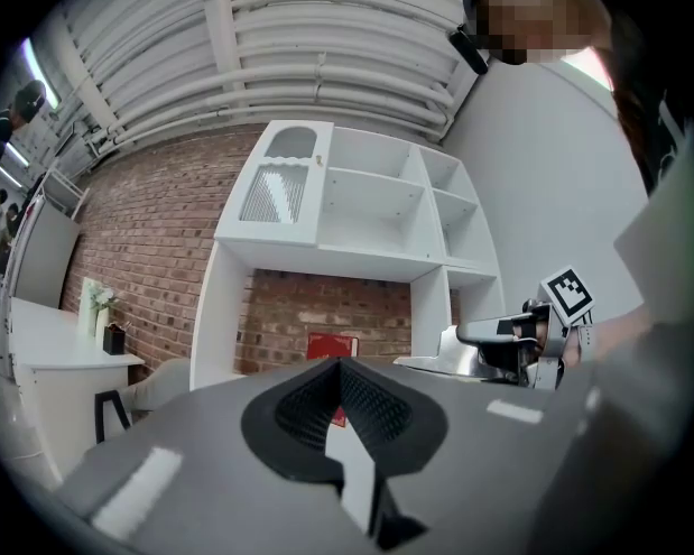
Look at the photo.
Query: Estimate the distance between the camera and the surface at (195, 275). Report lengths in cm. Reply in plain English.
Result: The surface at (195, 275) appears at a camera distance of 65.4 centimeters.
Query: Please determine how far apart the surface at (320, 214) and the surface at (437, 303) are. Report lengths in cm. Reply in plain English.
Result: The surface at (320, 214) and the surface at (437, 303) sit about 46.4 centimeters from each other.
Query: Estimate, in the real 3D scene, the distance from the surface at (340, 236) to the surface at (377, 321). Report lengths in cm. Reply in plain English.
Result: Between the surface at (340, 236) and the surface at (377, 321), the distance is 41.9 centimeters.
Query: Would you say the surface at (472, 231) lies more than 200 centimeters from where the camera is? True or false?
Result: false
Query: am i right that the surface at (377, 321) is further from camera than the surface at (437, 303)
True or false?
Result: true
